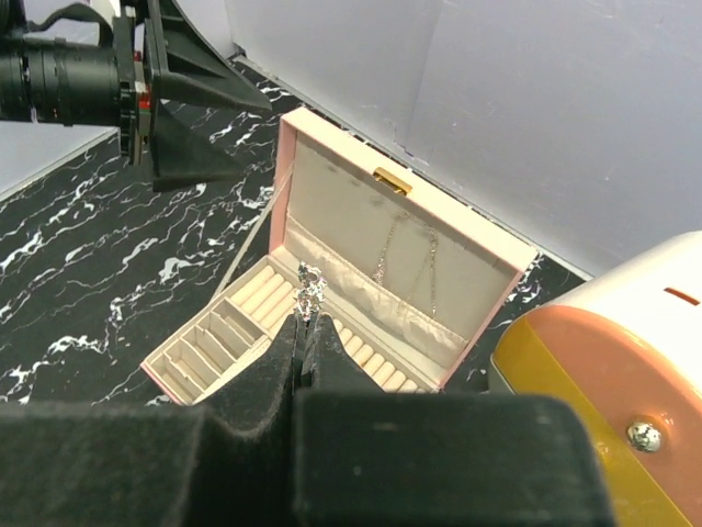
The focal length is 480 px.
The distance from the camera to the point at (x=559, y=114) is 53.6 cm.
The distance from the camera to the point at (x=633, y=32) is 44.3 cm.
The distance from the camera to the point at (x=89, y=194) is 64.4 cm.
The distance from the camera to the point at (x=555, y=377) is 37.4 cm.
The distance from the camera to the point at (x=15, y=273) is 57.0 cm.
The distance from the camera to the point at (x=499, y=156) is 61.9 cm.
